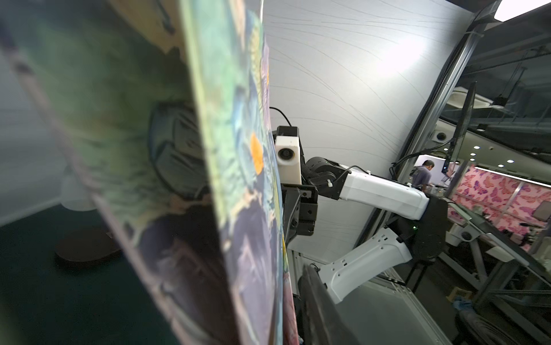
Pixel (391,168) lies at roughly 0.629 m from the camera.
Of pixel (49,313) and pixel (359,311), the camera is farther from pixel (359,311).
In the real scene, pixel (359,311) and pixel (432,325) are separated by 0.297 m, point to point.
A straight line from pixel (49,313) to pixel (351,35) would be 0.944 m long.
